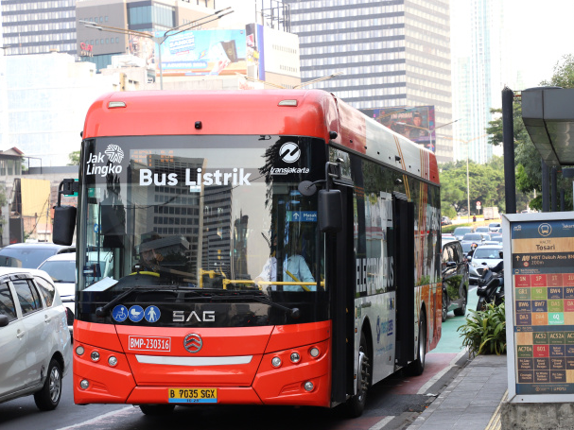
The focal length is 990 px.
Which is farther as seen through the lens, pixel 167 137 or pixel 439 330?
pixel 439 330

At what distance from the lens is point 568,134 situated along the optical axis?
10.9 metres

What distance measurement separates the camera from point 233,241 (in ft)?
29.8

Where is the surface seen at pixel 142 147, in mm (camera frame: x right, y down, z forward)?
(-1372, -637, 9457)

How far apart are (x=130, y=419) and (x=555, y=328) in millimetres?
5175

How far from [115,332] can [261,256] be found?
1.54 meters

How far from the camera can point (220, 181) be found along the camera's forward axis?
9.26m

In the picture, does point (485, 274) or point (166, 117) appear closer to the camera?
point (166, 117)

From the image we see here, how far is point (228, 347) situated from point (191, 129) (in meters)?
2.10

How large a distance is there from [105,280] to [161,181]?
1.05 meters

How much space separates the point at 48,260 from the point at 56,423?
12.7 m

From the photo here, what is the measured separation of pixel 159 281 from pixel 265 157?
1511mm

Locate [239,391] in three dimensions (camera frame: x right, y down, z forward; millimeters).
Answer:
(-430, 1609, 9029)

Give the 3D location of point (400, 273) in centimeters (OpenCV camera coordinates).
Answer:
(147, 76, 1279)

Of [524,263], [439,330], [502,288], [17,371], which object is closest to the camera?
[524,263]

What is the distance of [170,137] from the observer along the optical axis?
9.46 meters

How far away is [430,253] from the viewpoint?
15.1m

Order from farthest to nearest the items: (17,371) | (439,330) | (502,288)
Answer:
1. (502,288)
2. (439,330)
3. (17,371)

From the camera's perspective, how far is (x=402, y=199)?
1310 cm

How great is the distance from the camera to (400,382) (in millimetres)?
14143

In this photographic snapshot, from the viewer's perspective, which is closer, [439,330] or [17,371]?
[17,371]

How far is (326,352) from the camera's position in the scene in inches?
366

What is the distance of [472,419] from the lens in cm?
988
